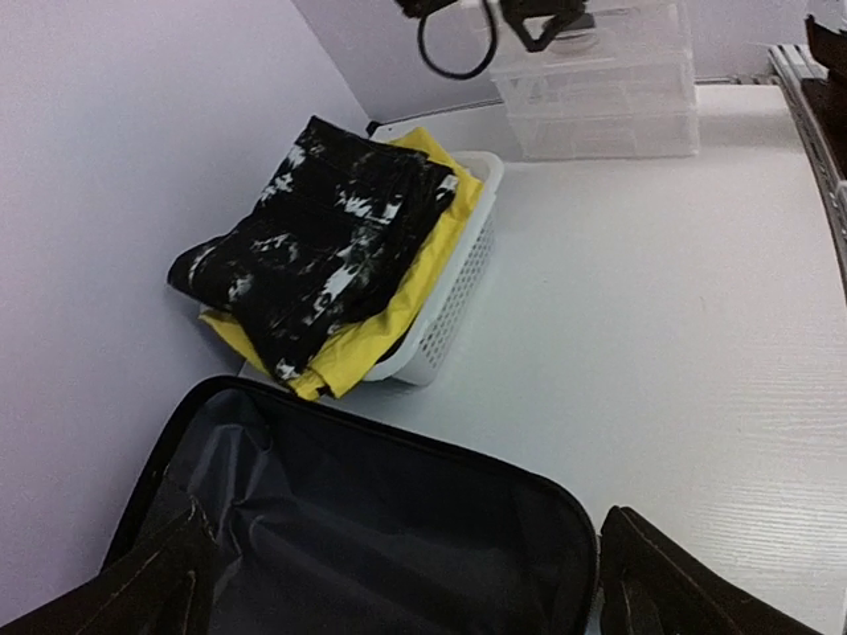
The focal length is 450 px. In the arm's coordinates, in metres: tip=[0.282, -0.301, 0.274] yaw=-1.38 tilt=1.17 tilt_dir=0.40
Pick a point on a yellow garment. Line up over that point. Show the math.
Yellow garment: at (346, 357)
Spot straight below the gripper: (555, 578)
Offset right in the image ~ -0.128 m
Offset up in the image ~ 0.171 m
Image right, in the arm's axes = (cos(yaw), sin(yaw)) = (cos(-1.38), sin(-1.38)) = (0.190, -0.982)
Image up, in the arm's axes = (-sin(yaw), cos(yaw)) = (0.982, 0.190)
Move = offset right * image right + offset up * image up = -0.128 * (0.190, -0.982) + 0.171 * (0.982, 0.190) = (0.144, 0.158) m
New position = tip + move = (0.282, -0.301) + (0.144, 0.158) = (0.426, -0.143) m
Length of the move = sqrt(0.144**2 + 0.158**2) = 0.214 m
Lined up before moving (within 0.02 m)? 0.214 >= 0.02, so no
